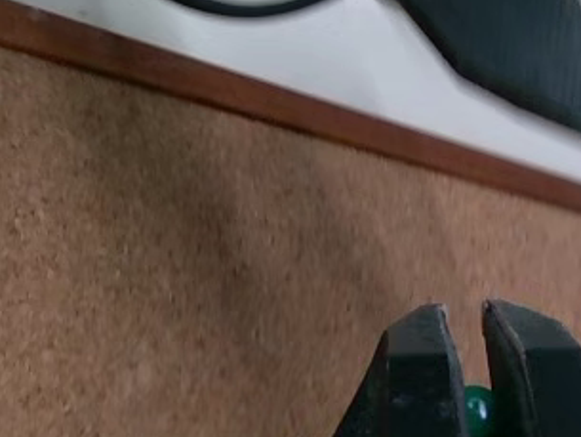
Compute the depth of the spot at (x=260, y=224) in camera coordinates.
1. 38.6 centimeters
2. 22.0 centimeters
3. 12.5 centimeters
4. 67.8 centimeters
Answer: 2
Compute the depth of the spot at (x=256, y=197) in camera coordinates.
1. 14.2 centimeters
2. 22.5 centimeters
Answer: 2
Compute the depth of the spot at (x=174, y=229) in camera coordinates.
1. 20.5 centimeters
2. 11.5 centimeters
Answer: 1
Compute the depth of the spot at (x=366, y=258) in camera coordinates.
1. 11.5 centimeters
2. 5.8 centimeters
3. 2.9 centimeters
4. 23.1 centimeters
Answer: 4
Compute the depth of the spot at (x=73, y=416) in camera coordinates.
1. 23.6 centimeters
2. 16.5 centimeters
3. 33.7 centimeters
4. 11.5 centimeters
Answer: 2
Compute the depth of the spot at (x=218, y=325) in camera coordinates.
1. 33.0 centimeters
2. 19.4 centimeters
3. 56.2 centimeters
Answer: 2
